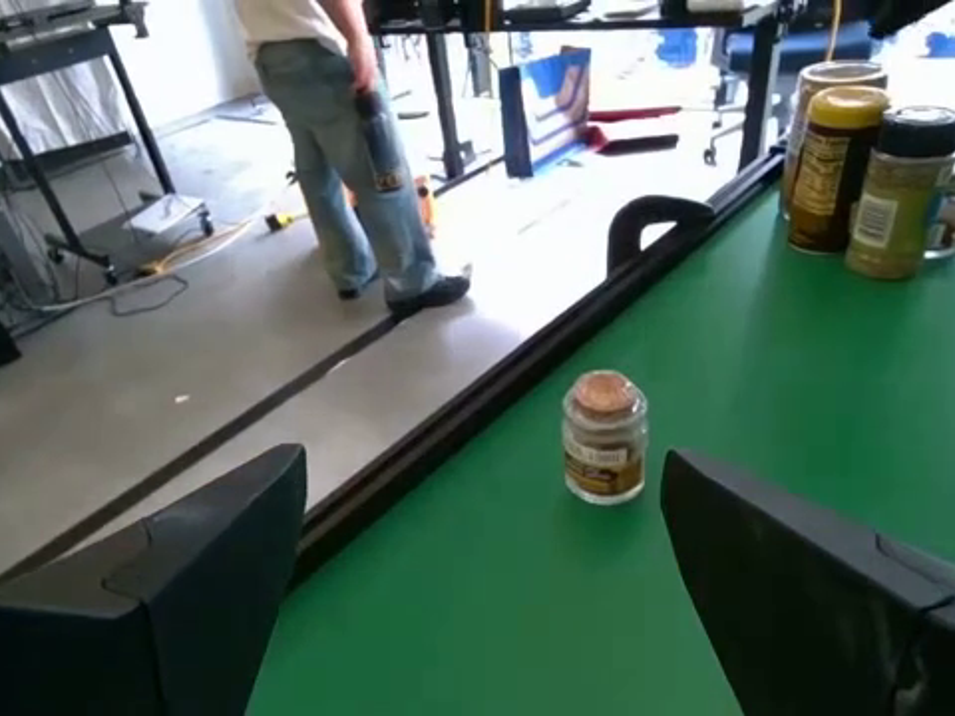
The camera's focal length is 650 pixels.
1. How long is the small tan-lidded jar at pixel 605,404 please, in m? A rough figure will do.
about 0.07 m
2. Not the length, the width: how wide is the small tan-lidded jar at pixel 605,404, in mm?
about 39 mm
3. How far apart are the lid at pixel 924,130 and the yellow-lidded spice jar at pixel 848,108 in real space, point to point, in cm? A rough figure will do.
about 5 cm
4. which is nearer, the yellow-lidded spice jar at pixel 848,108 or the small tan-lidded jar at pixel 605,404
the small tan-lidded jar
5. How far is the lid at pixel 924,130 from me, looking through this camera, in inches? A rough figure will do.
about 15 in
